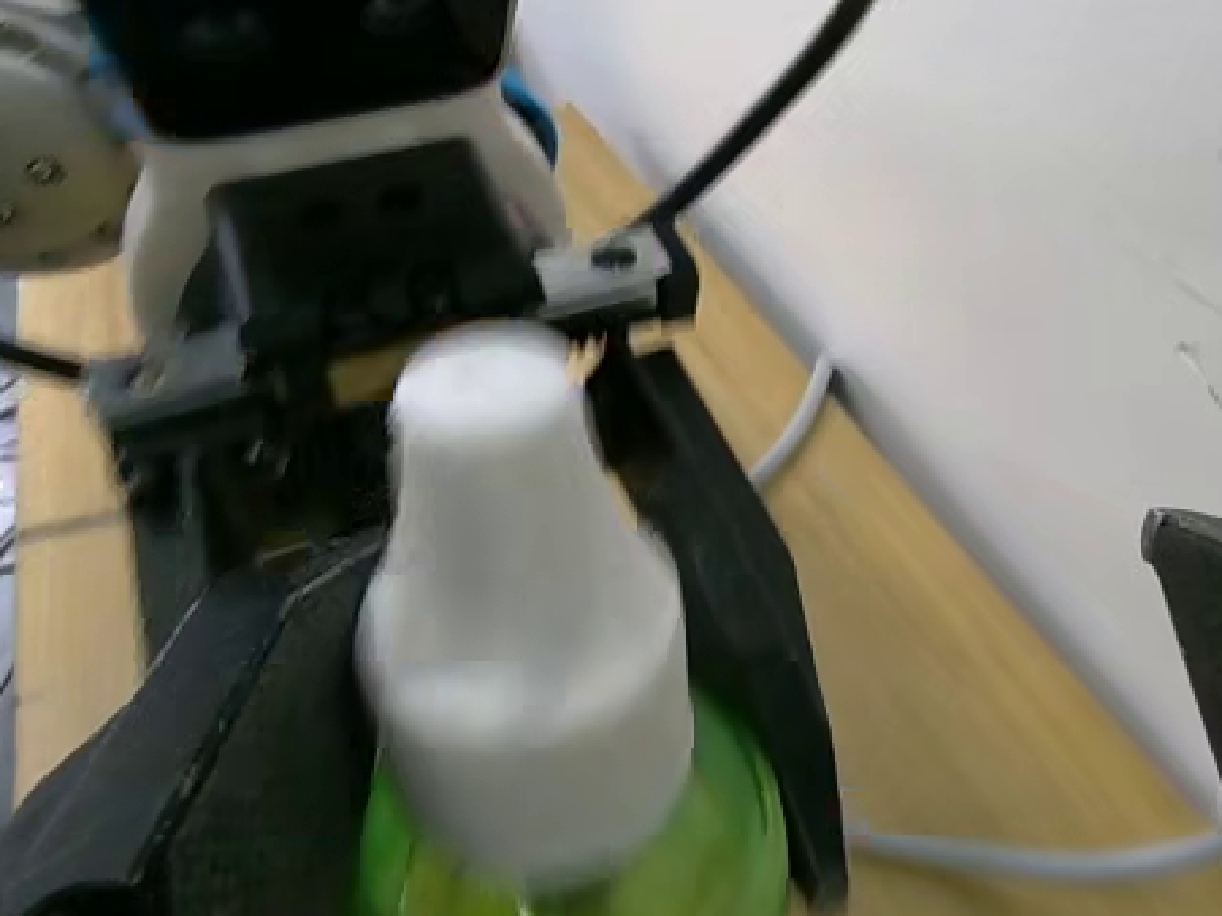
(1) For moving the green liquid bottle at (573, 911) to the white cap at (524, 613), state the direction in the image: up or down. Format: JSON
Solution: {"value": "up"}
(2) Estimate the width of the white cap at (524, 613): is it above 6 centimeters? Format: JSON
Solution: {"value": false}
